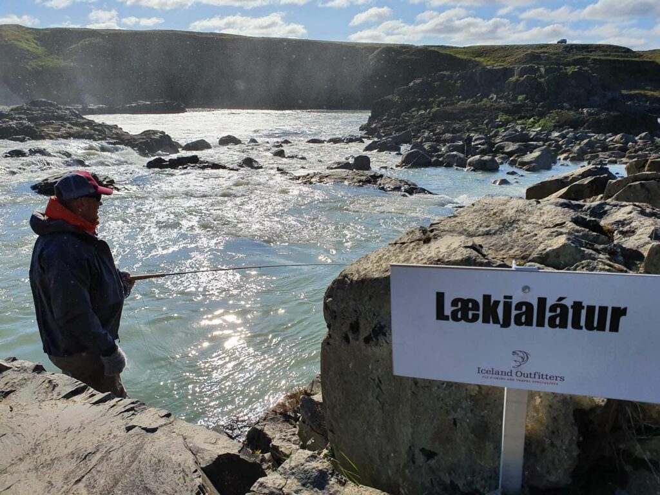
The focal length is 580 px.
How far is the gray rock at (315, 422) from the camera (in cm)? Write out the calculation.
Edges: (306, 395), (315, 451)
Actual span ~ 37.8 cm
Apparent span = sqrt((315 - 306)**2 + (451 - 395)**2) = 57 px
Depth = focal length * actual span / apparent span = 580 * 37.8 / 57 = 384.6 cm
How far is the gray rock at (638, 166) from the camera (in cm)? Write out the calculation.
Edges: (624, 168), (647, 162)
Actual span ~ 38.4 cm
Apparent span = sqrt((647 - 624)**2 + (168 - 162)**2) = 24 px
Depth = focal length * actual span / apparent span = 580 * 38.4 / 24 = 928.0 cm
